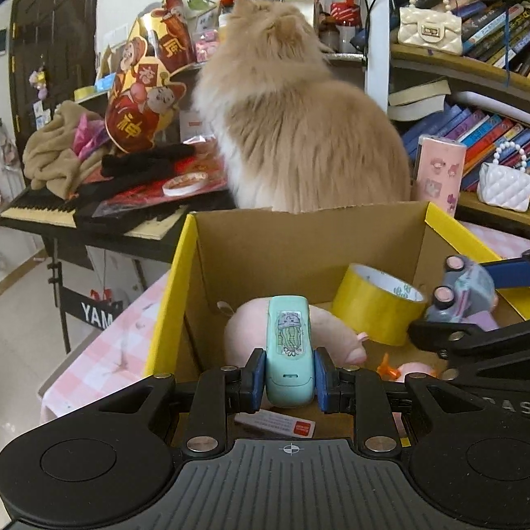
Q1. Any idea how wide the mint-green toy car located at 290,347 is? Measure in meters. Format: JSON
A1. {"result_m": 0.023}

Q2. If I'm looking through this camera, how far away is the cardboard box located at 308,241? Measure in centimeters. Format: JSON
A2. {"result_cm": 28.0}

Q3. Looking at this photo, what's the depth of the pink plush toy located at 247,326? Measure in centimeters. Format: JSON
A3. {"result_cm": 20.7}

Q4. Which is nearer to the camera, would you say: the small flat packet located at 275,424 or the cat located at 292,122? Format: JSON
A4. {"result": "small flat packet"}

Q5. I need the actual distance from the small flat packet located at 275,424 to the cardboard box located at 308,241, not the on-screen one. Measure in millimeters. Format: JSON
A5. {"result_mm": 164}

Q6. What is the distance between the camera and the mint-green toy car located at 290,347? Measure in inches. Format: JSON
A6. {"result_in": 5.7}

